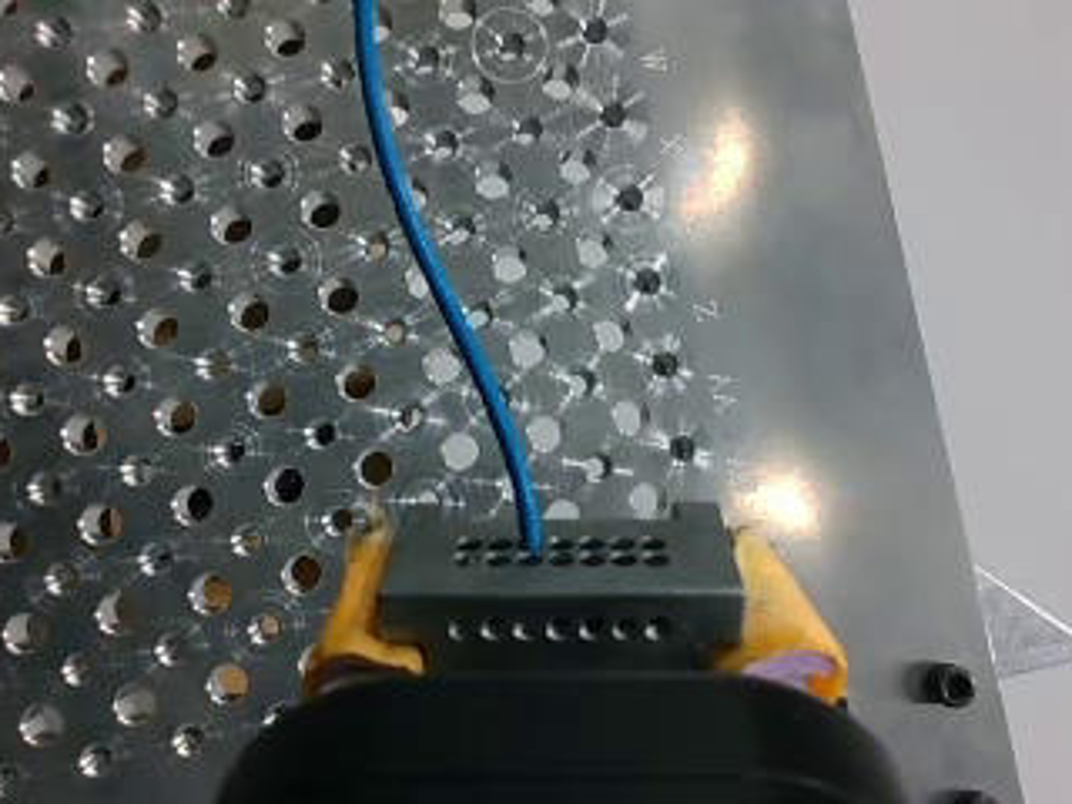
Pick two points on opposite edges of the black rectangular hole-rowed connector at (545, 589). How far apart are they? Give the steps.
Real span ≈ 3.7 cm
Endpoints: (379, 594), (737, 585)
Apparent span = sqrt((737 - 379)^2 + (594 - 585)^2) = 358 px
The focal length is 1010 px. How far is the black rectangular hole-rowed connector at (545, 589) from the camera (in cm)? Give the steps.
Depth = focal length * real span / apparent span = 1010 * 3.7 / 358 = 10.4 cm
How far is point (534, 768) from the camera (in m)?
0.072
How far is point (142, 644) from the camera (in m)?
0.221
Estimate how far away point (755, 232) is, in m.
0.238
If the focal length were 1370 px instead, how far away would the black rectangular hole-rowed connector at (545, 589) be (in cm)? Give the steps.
Depth = focal length * real span / apparent span = 1370 * 3.7 / 358 = 14.2 cm
